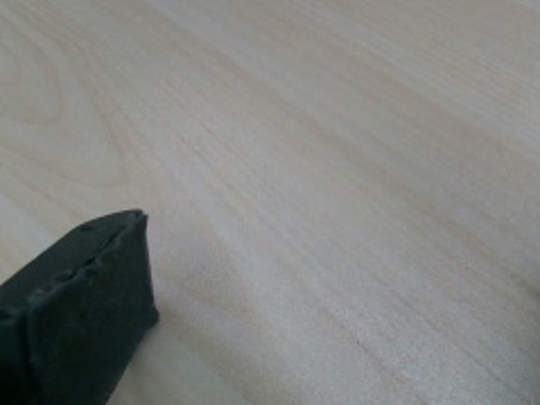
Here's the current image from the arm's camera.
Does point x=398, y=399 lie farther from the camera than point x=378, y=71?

No

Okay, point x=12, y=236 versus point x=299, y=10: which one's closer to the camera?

The nearer one is point x=12, y=236.

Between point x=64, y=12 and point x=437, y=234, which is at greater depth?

The farther one is point x=64, y=12.

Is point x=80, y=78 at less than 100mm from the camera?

No

